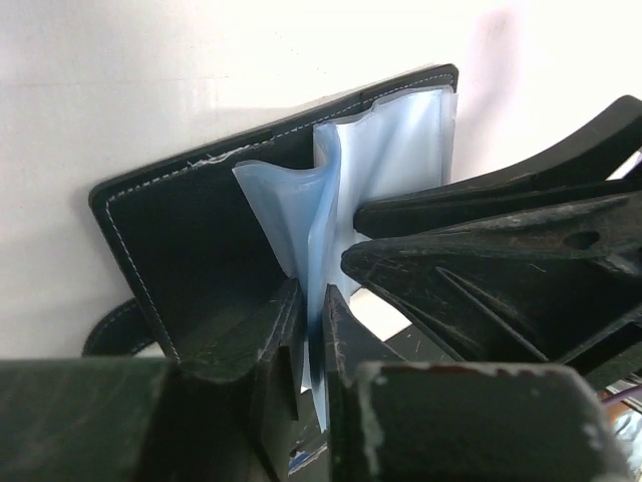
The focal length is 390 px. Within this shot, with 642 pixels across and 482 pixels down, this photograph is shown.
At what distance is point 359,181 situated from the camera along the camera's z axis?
162mm

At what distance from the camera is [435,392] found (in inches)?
1.28

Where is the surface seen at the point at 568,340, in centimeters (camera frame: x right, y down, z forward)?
(8.3, 3.3, 13.2)

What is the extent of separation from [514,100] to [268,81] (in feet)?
0.57

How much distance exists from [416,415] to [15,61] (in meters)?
0.10

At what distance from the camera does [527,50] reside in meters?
0.22

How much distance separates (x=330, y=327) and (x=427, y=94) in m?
0.12

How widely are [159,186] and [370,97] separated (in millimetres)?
86

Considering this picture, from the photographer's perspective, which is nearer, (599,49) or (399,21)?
(399,21)

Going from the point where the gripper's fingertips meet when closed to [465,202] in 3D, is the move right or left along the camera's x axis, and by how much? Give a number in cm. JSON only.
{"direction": "right", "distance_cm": 6.4}

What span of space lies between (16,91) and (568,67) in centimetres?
30.4

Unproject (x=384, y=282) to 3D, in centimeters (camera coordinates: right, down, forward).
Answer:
(2.3, 1.5, 15.3)

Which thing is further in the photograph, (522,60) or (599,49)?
(599,49)

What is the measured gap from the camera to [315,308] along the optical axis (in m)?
0.14

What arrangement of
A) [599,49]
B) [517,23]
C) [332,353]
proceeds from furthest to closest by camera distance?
[599,49] → [517,23] → [332,353]

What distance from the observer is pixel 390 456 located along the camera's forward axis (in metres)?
0.03

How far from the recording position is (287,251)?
0.465ft

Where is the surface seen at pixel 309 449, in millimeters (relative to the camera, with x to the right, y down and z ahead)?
(-10, 132, 253)

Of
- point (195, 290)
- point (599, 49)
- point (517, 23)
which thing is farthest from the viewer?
point (599, 49)

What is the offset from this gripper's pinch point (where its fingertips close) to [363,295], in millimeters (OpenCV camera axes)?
(26, 12, 70)

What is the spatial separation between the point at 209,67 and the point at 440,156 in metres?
0.12

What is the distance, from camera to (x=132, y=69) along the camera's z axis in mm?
99

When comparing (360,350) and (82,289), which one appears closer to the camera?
(360,350)

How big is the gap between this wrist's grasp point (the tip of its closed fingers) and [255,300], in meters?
0.03

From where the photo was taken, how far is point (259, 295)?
6.14 inches

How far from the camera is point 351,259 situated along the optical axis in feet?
0.50

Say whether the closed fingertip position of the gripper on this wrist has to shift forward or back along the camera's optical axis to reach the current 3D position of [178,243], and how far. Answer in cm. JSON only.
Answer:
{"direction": "back", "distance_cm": 2.5}
